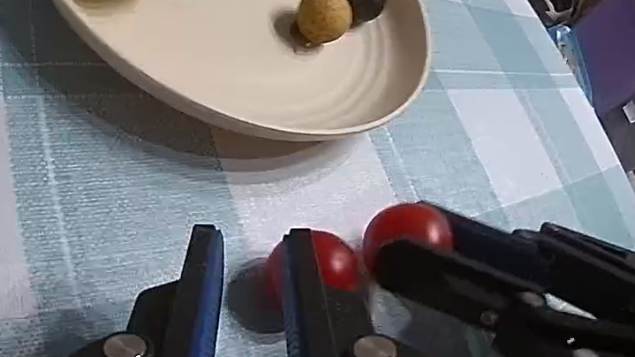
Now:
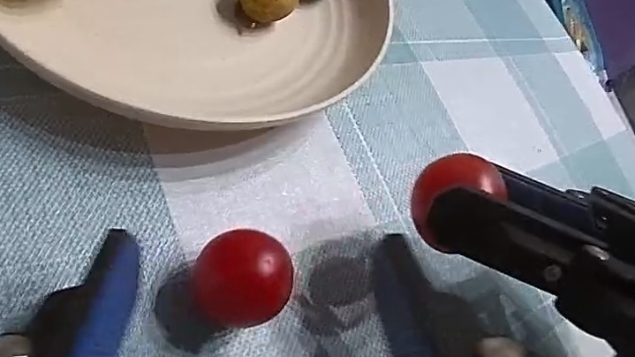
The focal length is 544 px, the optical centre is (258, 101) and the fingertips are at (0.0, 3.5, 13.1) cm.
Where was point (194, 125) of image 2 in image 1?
[262, 133]
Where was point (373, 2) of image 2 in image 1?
[411, 31]
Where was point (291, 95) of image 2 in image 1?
[342, 113]
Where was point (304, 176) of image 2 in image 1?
[350, 187]
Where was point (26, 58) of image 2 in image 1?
[114, 58]
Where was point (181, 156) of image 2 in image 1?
[246, 162]
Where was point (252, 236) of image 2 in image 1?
[322, 236]
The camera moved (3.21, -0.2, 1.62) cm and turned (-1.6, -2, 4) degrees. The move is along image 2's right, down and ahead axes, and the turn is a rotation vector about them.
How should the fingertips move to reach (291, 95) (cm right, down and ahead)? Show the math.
In image 1: (342, 113)
Lens distortion: small
With the camera's turn undone = (342, 113) rotated by (1.6, 2, -4) degrees = (362, 91)
Disparity in x = 362 - 291 = 71 px
Pixels from centre = 362 - 258 = 104 px
Depth = (focal length * move right - pixels from centre * move ahead) / disparity = (544 * 3.21 - 104 * 1.62) / 71 = (1746.24 - 168.48) / 71 = 1577.76 / 71 = 22.2 cm
Right of the camera = (x - centre x) * depth / focal length = (291 - 258) * 22.2 / 544 = 1.3 cm
Down from the camera = (y - centre y) * depth / focal length = (95 - 101) * 22.2 / 544 = -0.2 cm
From the fingertips = (right, down, depth) - fingertips = (1.3, -0.2, 22.2) - (0.0, 3.5, 13.1) = (1.3, -3.7, 9.1) cm
Would the fingertips close on that exact spot? no
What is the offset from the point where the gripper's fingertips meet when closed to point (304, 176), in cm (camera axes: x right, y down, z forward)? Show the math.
In image 1: (350, 187)
Lens distortion: small
With the camera's turn undone = (350, 187) rotated by (1.6, 2, -4) degrees = (375, 165)
Disparity in x = 375 - 304 = 71 px
Pixels from centre = 375 - 258 = 117 px
Depth = (focal length * move right - pixels from centre * move ahead) / disparity = (544 * 3.21 - 117 * 1.62) / 71 = (1746.24 - 189.54) / 71 = 1556.7 / 71 = 21.9 cm
Right of the camera = (x - centre x) * depth / focal length = (304 - 258) * 21.9 / 544 = 1.9 cm
Down from the camera = (y - centre y) * depth / focal length = (176 - 101) * 21.9 / 544 = 3.0 cm
From the fingertips = (right, down, depth) - fingertips = (1.9, 3.0, 21.9) - (0.0, 3.5, 13.1) = (1.9, -0.5, 8.8) cm
Would the fingertips close on that exact spot? no
